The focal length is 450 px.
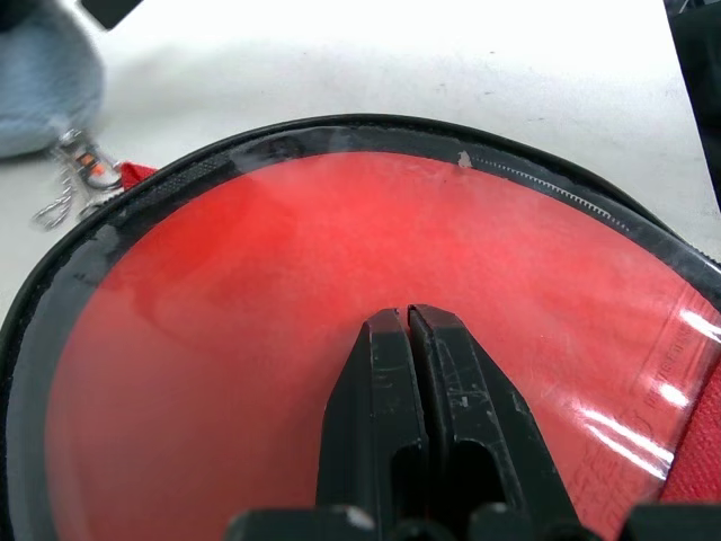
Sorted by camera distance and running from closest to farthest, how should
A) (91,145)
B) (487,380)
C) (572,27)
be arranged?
(487,380) → (91,145) → (572,27)

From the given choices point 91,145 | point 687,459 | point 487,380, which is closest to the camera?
point 487,380

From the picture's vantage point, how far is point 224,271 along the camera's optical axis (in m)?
0.119

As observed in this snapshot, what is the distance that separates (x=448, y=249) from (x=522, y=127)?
9.5 cm

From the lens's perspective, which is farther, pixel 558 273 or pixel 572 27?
pixel 572 27

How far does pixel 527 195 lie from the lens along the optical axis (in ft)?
0.462

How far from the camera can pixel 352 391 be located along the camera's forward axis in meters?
0.070

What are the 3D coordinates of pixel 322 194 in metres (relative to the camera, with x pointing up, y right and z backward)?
(0.024, -0.011, -0.135)

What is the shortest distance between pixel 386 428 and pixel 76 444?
72 millimetres

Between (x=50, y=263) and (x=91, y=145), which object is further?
(x=91, y=145)

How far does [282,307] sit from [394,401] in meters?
0.055

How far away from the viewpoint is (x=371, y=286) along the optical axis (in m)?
0.117

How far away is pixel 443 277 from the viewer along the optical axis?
120 millimetres

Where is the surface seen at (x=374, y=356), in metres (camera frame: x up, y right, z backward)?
(-0.014, 0.002, -0.075)

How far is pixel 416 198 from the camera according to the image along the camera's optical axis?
0.136m

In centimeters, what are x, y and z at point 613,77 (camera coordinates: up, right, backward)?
(9.3, 12.1, -20.9)

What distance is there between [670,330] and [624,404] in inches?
1.02

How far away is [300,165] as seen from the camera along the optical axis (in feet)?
0.465

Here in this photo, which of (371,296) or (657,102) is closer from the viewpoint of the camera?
(371,296)

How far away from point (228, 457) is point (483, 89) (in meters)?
0.189

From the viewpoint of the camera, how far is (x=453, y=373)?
0.069m

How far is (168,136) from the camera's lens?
0.174 metres

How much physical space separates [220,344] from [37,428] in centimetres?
4.1
